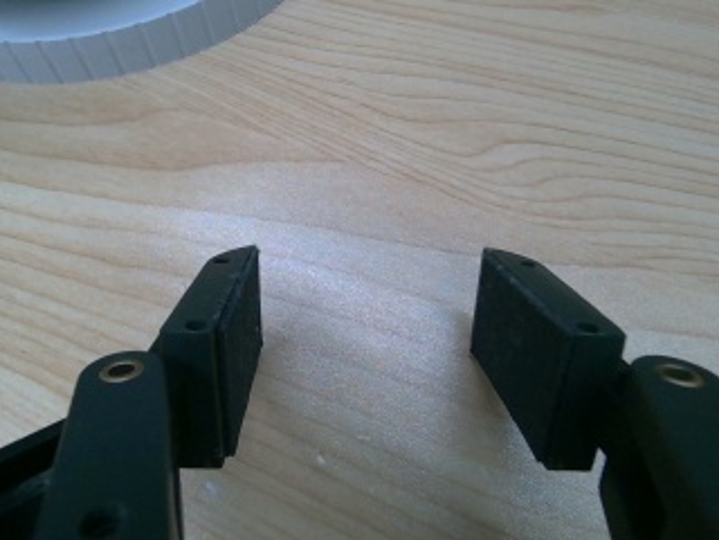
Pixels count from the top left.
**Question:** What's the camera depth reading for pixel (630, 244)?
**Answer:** 12.4cm

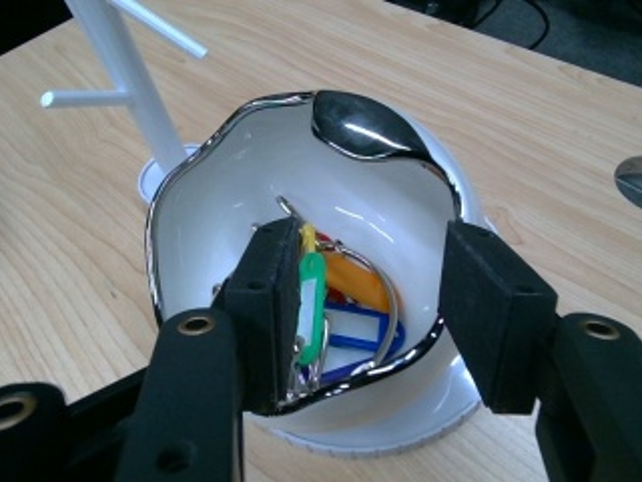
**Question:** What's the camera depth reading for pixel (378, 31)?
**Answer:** 38.9cm

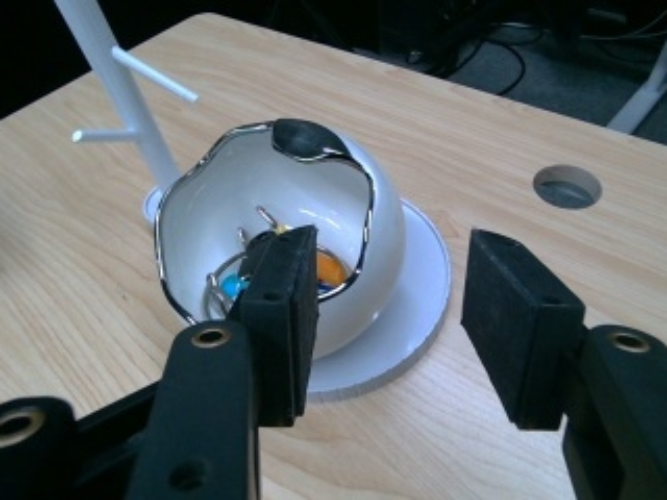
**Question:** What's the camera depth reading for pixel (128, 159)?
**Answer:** 43.9cm

